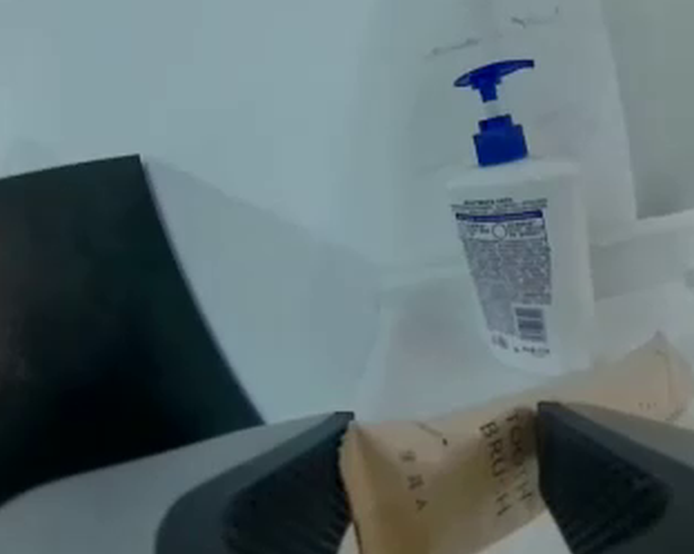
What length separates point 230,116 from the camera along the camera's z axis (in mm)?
337

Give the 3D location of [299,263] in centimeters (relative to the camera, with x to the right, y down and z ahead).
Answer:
(-5.1, -1.4, 36.9)

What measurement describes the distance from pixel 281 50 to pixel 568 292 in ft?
1.058

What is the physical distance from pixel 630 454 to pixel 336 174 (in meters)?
0.305

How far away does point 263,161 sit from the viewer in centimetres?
33.9

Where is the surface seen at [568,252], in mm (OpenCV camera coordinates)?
(117, -12, 153)

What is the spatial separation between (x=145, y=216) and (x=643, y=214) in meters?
0.650

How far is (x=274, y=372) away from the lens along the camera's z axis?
0.454 metres

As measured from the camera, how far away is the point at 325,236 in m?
0.343

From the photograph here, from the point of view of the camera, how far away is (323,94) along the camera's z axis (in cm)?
28.8

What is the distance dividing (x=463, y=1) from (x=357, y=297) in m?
0.295

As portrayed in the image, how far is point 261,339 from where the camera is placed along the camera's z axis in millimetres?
437

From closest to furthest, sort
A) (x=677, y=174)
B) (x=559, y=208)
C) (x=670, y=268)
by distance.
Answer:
1. (x=559, y=208)
2. (x=670, y=268)
3. (x=677, y=174)

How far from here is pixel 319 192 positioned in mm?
327

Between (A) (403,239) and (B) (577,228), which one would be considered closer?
(B) (577,228)

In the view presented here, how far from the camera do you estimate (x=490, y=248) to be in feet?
0.587

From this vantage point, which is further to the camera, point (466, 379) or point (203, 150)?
point (203, 150)

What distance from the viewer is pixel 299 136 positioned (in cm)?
31.4

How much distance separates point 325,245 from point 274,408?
0.272 metres

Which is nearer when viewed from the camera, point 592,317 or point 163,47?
point 592,317

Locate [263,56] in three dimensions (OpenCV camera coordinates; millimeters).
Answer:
(-92, -209, 298)

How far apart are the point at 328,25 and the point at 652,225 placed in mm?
342

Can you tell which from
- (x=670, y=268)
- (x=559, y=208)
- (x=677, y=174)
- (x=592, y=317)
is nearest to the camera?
(x=559, y=208)
